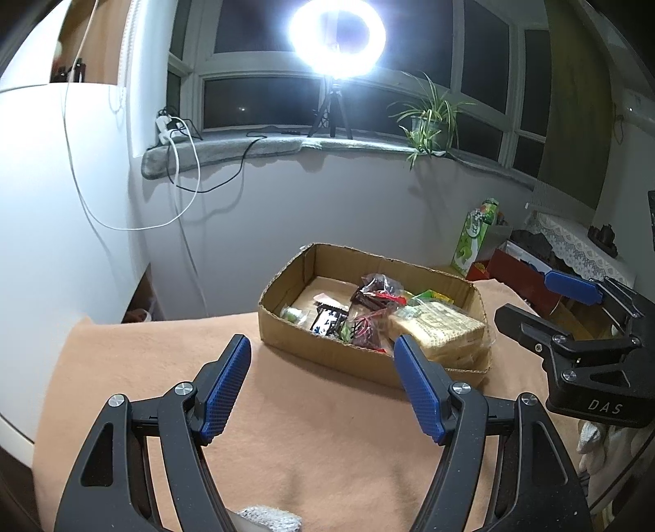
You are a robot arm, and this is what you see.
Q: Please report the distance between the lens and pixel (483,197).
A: Around 815 millimeters.
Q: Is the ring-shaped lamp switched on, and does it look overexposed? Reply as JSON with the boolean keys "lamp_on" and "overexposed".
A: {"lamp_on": true, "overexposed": true}
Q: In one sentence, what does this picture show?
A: A wide-angle indoor view shows black gripper jaws with blue pads around a peach-covered surface holding a cardboard box of packaged items, with a ring light and a green plant by the windows behind.
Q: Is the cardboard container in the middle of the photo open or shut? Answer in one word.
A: Open
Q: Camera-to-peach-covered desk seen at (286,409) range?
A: Around 223 millimeters.
